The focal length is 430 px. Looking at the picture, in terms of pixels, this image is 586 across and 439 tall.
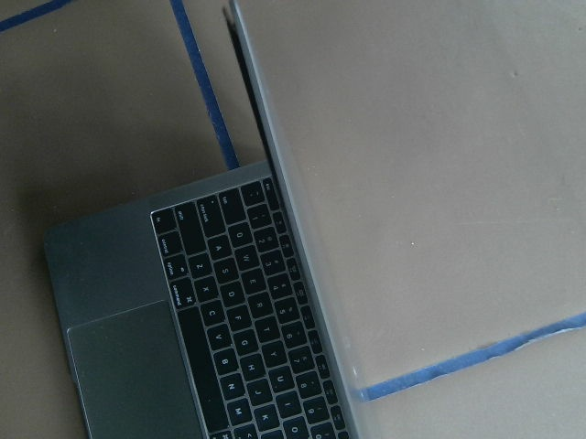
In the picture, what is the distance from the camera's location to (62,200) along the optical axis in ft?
1.186

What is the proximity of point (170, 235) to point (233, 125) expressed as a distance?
105 mm

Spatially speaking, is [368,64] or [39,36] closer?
[368,64]

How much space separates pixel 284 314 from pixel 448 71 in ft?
0.777

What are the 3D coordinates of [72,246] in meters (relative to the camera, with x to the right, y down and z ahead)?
(-0.182, 0.020, 0.352)

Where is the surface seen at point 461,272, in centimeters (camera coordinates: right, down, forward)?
(13.1, 3.9, 33.1)

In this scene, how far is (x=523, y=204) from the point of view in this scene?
0.333 m

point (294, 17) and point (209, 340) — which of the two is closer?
point (209, 340)

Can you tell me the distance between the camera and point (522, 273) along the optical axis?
1.072 ft

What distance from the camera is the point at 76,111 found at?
36.9cm

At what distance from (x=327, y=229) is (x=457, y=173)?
112 millimetres

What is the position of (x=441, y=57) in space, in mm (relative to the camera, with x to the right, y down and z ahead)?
(122, -136, 351)

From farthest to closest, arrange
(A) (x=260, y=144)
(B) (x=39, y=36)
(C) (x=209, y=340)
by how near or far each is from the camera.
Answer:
1. (B) (x=39, y=36)
2. (A) (x=260, y=144)
3. (C) (x=209, y=340)

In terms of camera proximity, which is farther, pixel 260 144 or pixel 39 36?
pixel 39 36

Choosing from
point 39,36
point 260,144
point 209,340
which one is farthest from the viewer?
point 39,36

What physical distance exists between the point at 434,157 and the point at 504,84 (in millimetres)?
83

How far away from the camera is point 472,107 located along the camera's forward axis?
13.55 inches

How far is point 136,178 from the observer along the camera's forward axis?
0.359 metres

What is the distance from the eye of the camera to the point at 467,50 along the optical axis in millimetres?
350

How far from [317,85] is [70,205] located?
9.10 inches

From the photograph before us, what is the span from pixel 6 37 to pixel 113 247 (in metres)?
0.222

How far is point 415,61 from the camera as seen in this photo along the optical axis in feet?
1.155

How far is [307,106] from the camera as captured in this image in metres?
0.355
